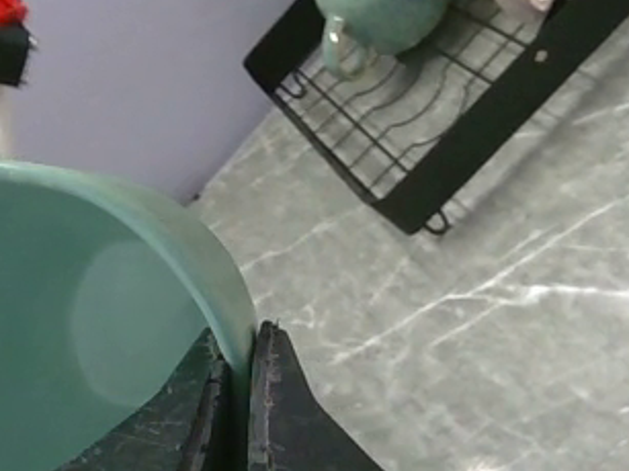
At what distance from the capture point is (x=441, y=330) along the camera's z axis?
1.853 ft

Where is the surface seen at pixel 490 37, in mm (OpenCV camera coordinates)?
(140, -158, 652)

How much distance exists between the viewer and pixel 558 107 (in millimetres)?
591

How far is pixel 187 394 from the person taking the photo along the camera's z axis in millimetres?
104

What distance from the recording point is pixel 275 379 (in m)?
0.110

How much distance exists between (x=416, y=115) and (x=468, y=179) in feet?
0.296

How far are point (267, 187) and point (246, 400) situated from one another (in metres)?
0.686

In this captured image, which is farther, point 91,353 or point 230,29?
point 230,29

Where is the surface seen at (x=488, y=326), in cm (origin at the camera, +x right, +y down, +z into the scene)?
(11.5, 6.1, 54.1)

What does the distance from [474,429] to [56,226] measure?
401 millimetres

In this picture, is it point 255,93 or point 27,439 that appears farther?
point 255,93

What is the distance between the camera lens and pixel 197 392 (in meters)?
0.105

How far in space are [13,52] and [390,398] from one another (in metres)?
0.367

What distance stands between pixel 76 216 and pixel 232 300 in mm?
47

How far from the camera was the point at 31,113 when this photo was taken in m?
0.794

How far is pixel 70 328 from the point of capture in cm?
18.2

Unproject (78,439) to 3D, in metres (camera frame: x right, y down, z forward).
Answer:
(-0.054, 0.047, 0.182)

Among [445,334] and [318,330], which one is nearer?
[445,334]

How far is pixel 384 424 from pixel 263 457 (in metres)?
0.489

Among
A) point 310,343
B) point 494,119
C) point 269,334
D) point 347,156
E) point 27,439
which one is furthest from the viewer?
point 347,156

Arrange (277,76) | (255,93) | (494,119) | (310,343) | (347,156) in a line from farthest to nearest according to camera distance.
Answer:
(255,93), (277,76), (347,156), (310,343), (494,119)

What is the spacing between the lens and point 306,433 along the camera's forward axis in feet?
0.299

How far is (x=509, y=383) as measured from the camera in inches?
20.11
